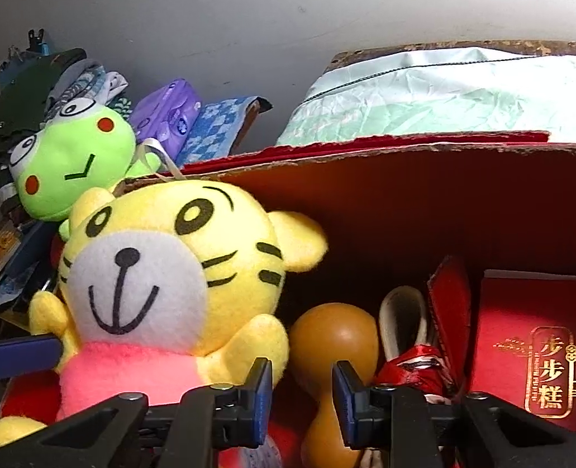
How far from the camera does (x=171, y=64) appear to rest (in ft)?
2.30

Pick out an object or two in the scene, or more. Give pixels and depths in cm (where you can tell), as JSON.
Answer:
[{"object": "red gift box", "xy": [550, 350], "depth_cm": 16.7}, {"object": "brown gourd", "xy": [332, 356]}, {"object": "tiger plush", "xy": [170, 294], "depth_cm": 16.8}]

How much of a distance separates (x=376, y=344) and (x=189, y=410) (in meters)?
0.14

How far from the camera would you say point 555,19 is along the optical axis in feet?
1.31

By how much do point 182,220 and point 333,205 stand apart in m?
0.07

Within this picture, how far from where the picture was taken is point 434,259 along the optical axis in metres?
0.22

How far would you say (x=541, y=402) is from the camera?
0.15m

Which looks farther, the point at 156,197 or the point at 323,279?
the point at 323,279

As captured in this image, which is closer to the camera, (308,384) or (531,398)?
(531,398)

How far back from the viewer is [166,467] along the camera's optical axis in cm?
6.0

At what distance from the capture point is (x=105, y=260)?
0.587 feet

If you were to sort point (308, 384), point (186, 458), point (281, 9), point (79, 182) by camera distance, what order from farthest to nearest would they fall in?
point (281, 9) > point (79, 182) > point (308, 384) > point (186, 458)

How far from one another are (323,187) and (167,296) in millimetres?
90

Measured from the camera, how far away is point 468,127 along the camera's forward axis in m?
0.36

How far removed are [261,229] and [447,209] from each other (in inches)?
3.44

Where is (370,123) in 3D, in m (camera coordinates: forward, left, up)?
(0.419, -0.085, 0.115)

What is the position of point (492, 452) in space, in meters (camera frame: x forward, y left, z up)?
(0.059, -0.036, -0.038)

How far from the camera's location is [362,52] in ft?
1.80
